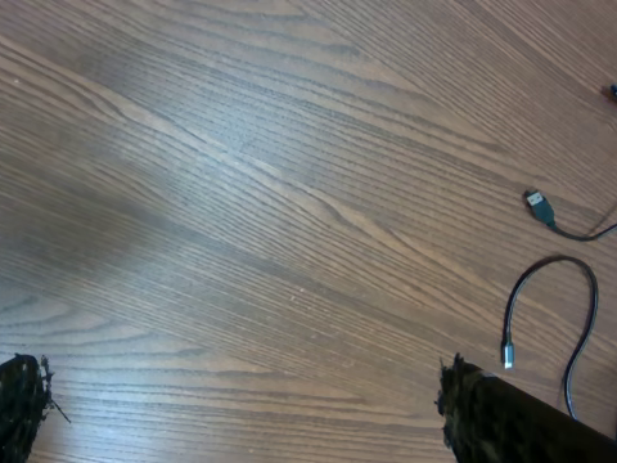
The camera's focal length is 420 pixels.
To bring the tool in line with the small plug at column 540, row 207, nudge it right.
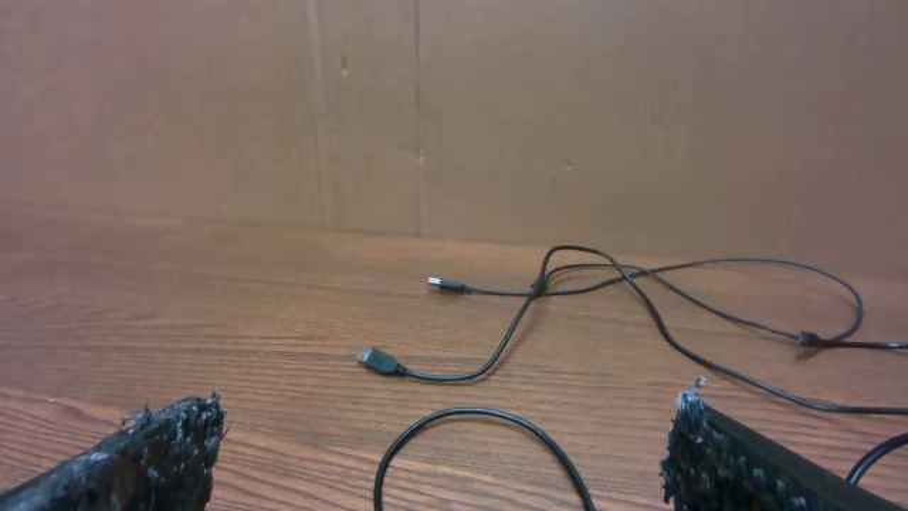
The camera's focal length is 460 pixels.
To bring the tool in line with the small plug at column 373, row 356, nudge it left.
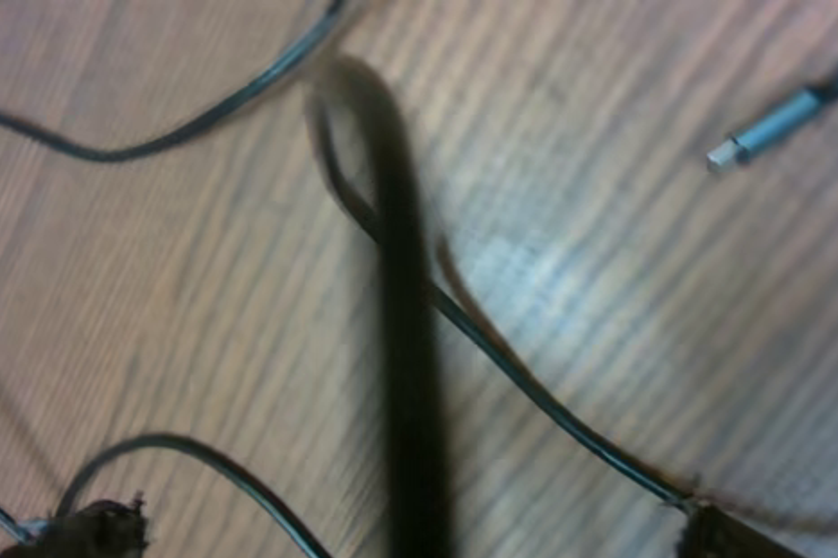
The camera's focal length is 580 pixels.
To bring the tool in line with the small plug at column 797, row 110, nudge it right.
